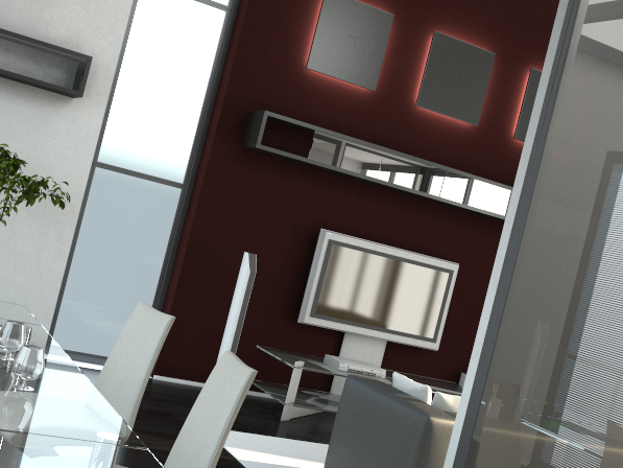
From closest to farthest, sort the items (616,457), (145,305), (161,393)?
1. (616,457)
2. (145,305)
3. (161,393)

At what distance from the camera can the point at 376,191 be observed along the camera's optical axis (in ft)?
26.6

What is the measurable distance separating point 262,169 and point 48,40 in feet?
6.47

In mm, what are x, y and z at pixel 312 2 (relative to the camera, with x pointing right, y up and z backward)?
(8, 1915, -7643)

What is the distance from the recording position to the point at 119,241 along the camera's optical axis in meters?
7.37

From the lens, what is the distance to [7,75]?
6.38m

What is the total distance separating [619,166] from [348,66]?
4967 millimetres

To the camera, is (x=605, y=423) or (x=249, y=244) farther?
(x=249, y=244)

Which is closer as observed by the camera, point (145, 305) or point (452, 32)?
point (145, 305)

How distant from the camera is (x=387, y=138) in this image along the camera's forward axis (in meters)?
8.09

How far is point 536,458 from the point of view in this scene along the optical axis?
3054mm

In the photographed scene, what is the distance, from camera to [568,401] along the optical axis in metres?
2.99

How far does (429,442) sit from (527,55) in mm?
4883

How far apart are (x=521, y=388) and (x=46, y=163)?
15.3 ft

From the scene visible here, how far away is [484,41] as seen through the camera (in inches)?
332

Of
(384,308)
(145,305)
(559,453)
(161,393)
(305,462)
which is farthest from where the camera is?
(384,308)

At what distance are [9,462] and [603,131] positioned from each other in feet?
6.98

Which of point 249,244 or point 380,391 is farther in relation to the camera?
point 249,244

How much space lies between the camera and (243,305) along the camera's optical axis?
723 cm

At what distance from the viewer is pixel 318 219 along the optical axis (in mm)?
7882

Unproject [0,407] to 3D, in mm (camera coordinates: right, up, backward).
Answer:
(-870, -486, -2574)

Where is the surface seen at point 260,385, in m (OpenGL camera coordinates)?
(-0.41, -1.23, -7.49)

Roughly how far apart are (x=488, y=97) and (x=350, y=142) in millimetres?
1666
